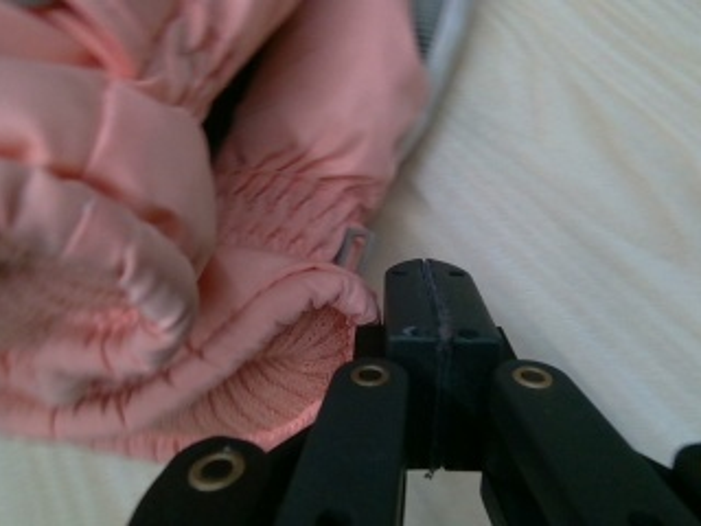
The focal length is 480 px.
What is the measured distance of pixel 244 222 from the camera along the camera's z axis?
107 mm

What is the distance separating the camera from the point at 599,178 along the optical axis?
0.142 m

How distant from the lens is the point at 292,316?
92mm

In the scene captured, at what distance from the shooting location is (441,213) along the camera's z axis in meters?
0.147

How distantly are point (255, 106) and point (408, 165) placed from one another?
0.168 ft

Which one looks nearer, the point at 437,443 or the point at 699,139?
the point at 437,443

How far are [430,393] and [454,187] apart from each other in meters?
0.090

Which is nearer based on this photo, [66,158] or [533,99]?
[66,158]

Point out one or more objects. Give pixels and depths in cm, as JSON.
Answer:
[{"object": "ribbed cuff", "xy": [274, 384], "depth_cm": 10.3}]

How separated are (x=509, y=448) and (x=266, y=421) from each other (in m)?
0.058

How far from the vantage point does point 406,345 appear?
0.243 ft

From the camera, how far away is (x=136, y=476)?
0.134 m

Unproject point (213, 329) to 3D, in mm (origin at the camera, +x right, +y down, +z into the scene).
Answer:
(-25, 12, 90)

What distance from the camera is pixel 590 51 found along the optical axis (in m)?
0.158

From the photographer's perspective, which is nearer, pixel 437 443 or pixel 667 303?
pixel 437 443

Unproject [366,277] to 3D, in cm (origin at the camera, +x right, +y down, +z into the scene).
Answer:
(0.5, 0.4, 14.3)

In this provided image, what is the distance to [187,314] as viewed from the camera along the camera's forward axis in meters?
0.079

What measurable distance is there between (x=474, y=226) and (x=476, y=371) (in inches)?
3.07
